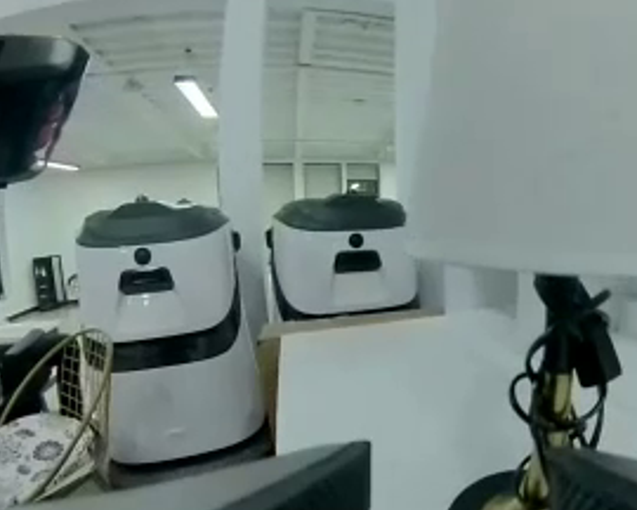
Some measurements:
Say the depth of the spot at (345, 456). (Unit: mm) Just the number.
87
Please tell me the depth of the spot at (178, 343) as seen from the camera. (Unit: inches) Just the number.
46.9
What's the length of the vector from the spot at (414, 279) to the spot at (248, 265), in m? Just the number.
1.001
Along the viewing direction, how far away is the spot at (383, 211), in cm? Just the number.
132.1
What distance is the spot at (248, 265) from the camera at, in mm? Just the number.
2030
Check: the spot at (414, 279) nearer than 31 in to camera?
No.
